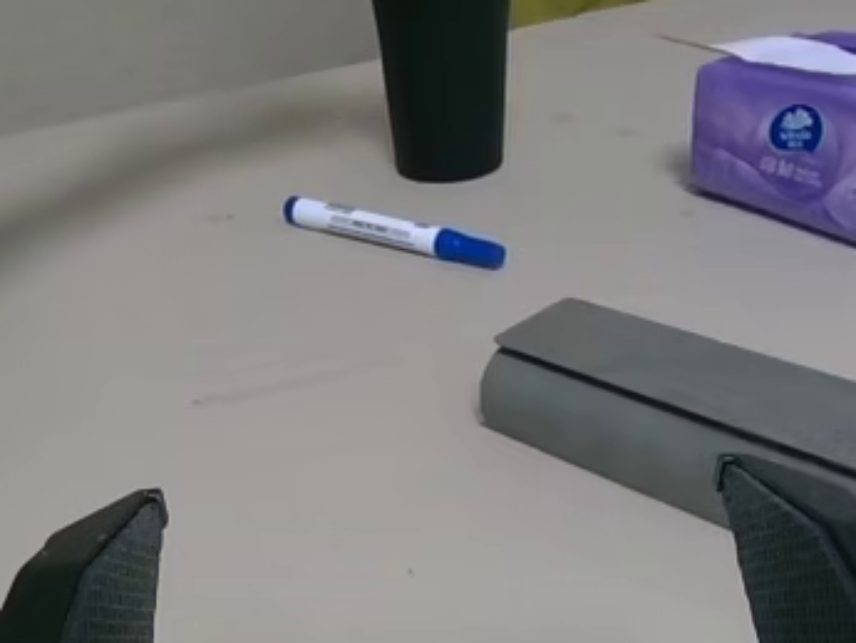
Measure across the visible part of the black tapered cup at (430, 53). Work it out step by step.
True span ≈ 6.4 cm
Edges: (383, 53), (507, 53)
Span in pixels = 507 - 383 = 124 px
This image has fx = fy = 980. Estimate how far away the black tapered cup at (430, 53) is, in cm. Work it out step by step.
Distance = focal length × true span / span in pixels = 980 × 6.4 / 124 = 50.6 cm
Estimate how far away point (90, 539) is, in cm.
11.1
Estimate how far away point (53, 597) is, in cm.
9.9
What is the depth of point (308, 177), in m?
0.56
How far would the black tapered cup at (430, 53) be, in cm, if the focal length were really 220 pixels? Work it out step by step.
Distance = focal length × true span / span in pixels = 220 × 6.4 / 124 = 11.4 cm
